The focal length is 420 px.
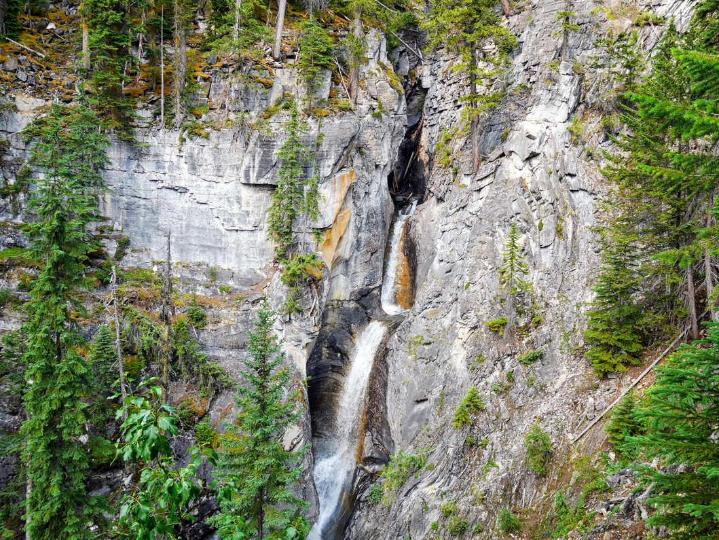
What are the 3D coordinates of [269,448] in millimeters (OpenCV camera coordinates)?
(-2912, 5810, 13565)

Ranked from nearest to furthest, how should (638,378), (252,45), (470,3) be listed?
(638,378) → (470,3) → (252,45)

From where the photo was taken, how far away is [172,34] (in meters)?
27.4

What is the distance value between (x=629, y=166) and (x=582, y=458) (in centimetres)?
1019

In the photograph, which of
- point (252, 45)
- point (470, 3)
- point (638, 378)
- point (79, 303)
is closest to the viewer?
point (638, 378)

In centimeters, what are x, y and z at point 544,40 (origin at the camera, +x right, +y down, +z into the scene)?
(1022, -1263, 2303)

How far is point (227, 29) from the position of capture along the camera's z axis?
27.0 m

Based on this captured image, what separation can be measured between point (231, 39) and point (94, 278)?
55.4 ft

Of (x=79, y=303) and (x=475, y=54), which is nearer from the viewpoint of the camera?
(x=79, y=303)

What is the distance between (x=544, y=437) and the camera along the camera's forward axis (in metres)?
13.2

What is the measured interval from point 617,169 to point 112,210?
24.7 metres

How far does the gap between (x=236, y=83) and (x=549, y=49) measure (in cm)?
1813

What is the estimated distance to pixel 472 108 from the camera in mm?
23102

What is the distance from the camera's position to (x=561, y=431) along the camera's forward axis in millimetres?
13051

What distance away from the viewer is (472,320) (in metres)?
19.2

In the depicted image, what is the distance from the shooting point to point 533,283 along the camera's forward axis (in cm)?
1780

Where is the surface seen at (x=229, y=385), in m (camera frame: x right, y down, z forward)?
(-6.17, 5.54, 20.11)

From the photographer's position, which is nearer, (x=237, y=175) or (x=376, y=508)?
(x=376, y=508)

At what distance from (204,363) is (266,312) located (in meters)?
7.06

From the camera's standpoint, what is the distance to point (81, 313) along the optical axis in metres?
14.7

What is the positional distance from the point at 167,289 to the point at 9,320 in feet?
22.0

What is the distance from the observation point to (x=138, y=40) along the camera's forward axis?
27545mm

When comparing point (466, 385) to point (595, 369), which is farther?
point (466, 385)
